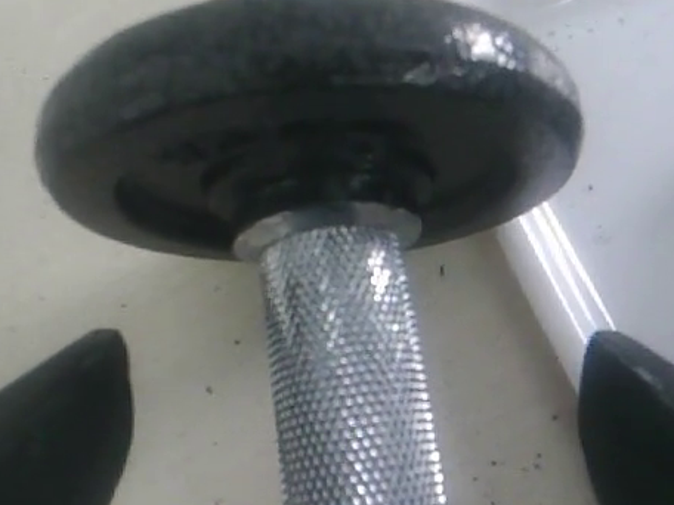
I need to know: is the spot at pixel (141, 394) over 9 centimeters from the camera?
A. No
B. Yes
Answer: B
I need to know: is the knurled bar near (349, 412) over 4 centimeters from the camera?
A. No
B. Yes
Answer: B
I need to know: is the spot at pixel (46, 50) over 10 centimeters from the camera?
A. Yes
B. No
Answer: A
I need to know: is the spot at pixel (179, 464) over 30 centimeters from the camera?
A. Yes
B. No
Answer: B
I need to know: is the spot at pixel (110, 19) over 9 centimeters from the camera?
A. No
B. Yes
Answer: B
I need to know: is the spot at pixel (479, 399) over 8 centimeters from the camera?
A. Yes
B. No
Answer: A
